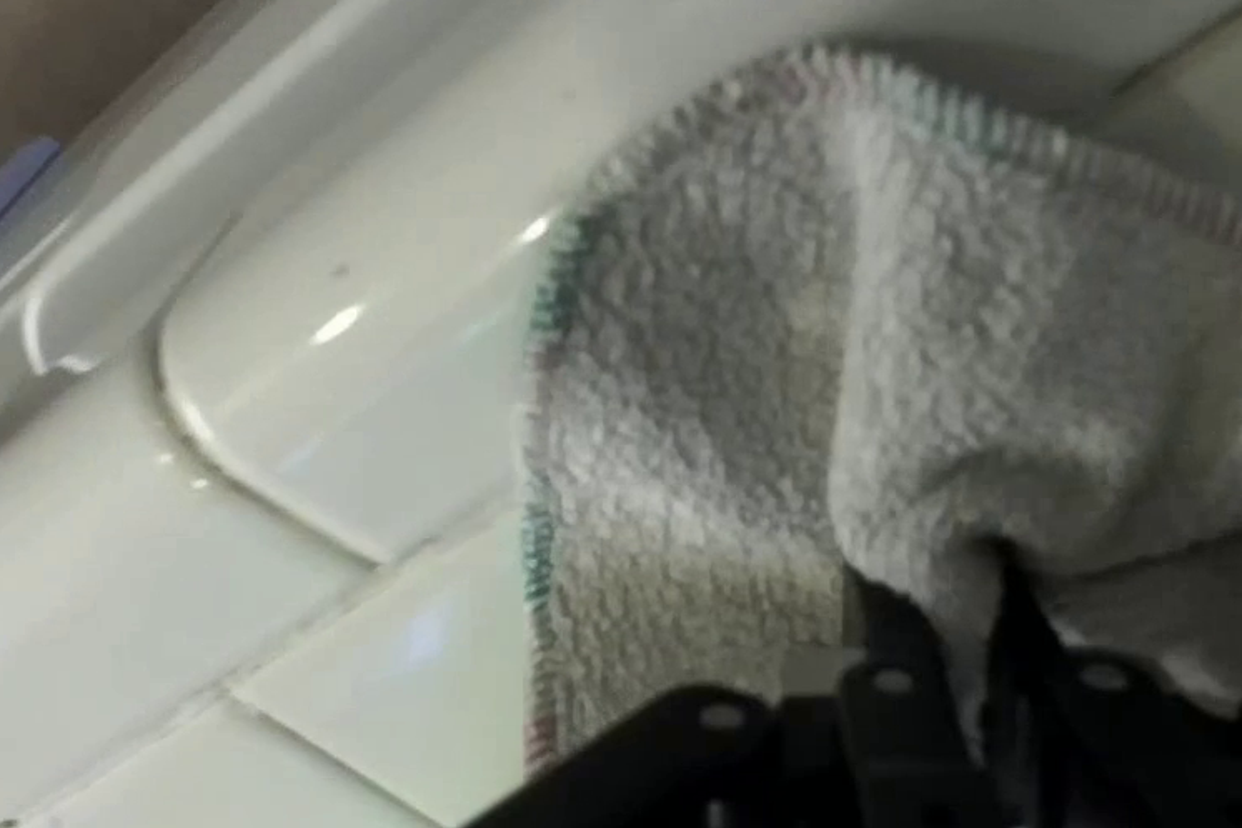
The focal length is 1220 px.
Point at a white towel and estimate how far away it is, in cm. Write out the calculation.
Pixel: (884, 374)
Edges: (909, 66), (968, 657)
Span in the image = √((968 - 909)² + (657 - 66)²) = 594 px
Real span ≈ 6.8 cm
Depth = focal length × real span / span in the image = 1220 × 6.8 / 594 = 14.0 cm
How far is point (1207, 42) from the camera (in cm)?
13.2
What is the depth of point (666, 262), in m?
0.14
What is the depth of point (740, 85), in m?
0.13
